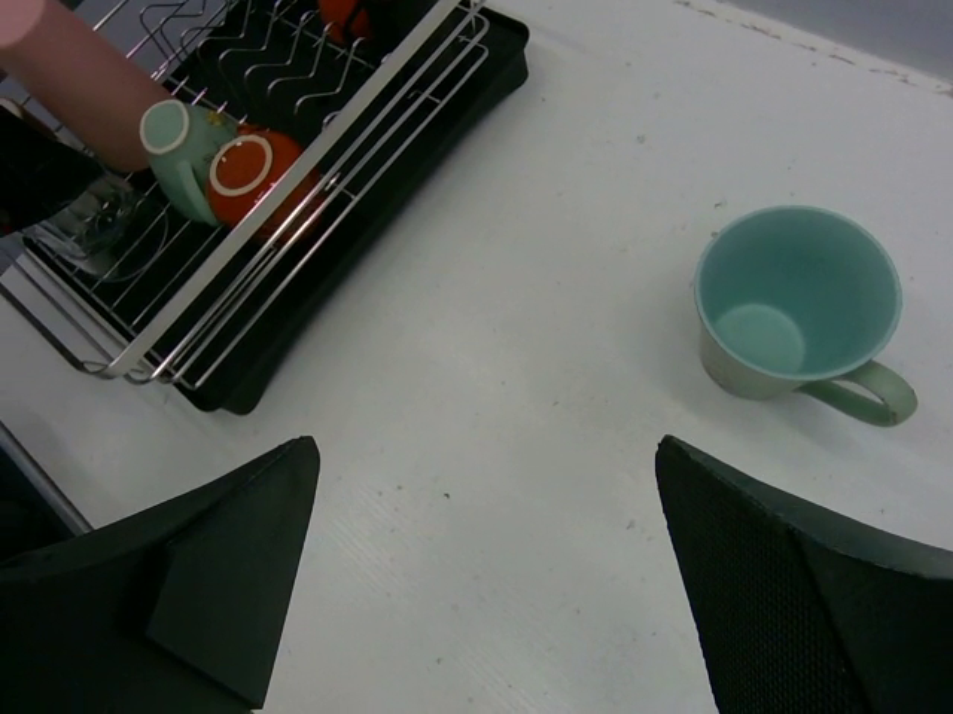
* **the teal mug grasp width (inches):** 4
